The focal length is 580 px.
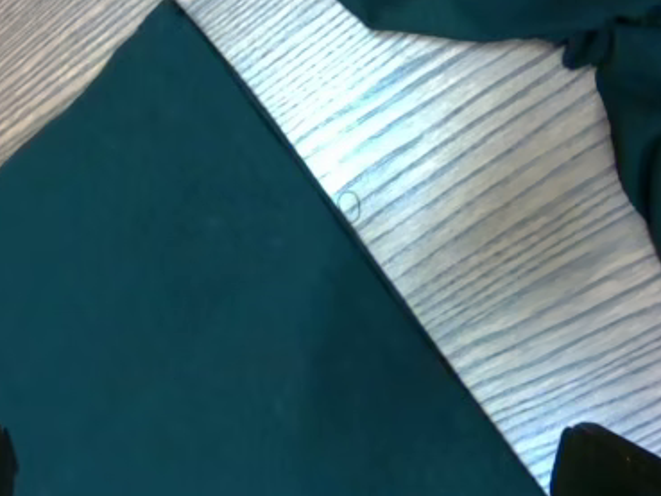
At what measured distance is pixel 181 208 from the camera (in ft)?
0.953

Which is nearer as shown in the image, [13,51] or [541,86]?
[541,86]

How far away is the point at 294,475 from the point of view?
302 millimetres

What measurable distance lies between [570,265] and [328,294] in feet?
0.365

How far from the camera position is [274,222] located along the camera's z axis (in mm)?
285

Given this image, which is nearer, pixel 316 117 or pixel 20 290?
pixel 316 117

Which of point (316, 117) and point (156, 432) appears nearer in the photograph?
point (316, 117)

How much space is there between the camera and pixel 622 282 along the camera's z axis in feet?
0.886

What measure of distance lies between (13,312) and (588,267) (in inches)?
11.73

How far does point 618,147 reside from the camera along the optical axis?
255 mm

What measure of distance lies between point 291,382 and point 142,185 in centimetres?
12.6

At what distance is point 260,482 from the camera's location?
306 mm

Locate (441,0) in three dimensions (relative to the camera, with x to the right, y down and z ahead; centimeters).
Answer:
(4.6, -10.4, 24.7)

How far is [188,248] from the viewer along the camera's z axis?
293mm

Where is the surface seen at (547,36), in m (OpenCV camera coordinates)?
(0.090, -0.088, 0.248)

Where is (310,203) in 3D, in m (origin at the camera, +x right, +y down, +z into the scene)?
(-0.010, -0.022, 0.282)

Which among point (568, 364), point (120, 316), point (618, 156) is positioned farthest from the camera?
point (120, 316)

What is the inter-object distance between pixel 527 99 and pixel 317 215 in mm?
108

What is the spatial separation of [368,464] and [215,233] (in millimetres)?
139

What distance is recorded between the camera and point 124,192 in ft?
0.963

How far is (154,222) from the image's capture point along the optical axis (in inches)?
11.55

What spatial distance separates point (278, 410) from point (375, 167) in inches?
5.22

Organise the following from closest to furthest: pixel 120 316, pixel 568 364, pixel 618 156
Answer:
pixel 618 156 < pixel 568 364 < pixel 120 316
